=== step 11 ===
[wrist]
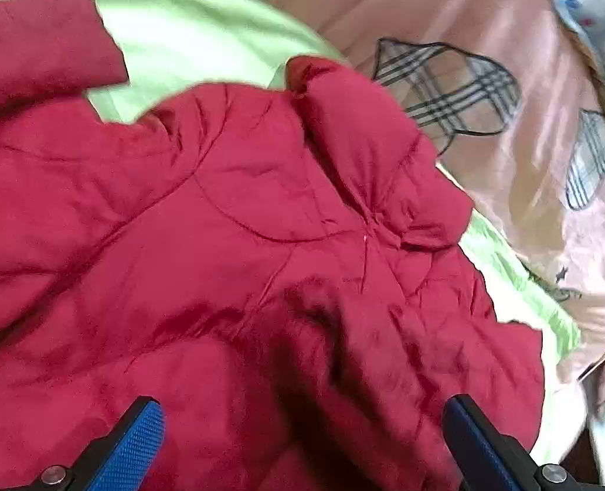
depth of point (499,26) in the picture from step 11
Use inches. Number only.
11.5
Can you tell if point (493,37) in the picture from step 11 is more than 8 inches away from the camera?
Yes
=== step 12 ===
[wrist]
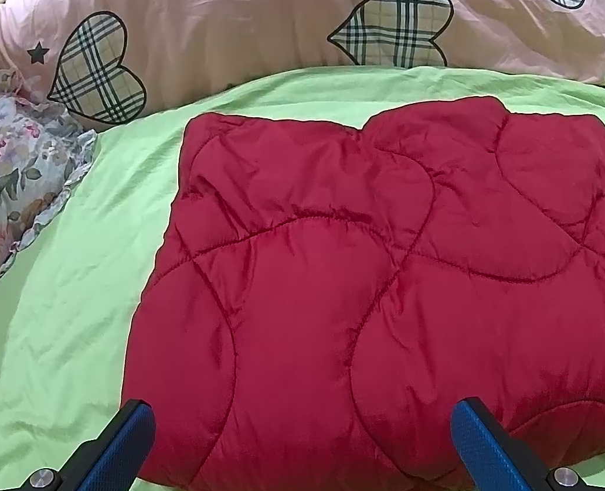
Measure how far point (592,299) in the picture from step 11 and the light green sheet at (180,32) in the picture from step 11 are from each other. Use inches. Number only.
32.5
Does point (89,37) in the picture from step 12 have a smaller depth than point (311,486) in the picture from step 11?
No
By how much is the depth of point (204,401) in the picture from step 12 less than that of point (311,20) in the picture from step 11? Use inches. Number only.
4.5
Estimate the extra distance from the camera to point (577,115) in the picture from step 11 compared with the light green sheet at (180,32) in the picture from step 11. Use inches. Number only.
3.5
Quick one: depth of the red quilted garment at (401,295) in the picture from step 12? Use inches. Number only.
8.2
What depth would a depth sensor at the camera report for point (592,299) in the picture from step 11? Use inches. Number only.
22.7
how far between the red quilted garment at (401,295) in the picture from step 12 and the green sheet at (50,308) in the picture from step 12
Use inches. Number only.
16.6
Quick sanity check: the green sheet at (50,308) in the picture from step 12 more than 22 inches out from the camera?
No
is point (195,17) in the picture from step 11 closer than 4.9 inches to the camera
No
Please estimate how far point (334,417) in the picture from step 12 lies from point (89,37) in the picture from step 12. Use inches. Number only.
25.4
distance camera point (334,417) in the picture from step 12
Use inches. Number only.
6.7
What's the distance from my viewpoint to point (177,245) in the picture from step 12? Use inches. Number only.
10.2
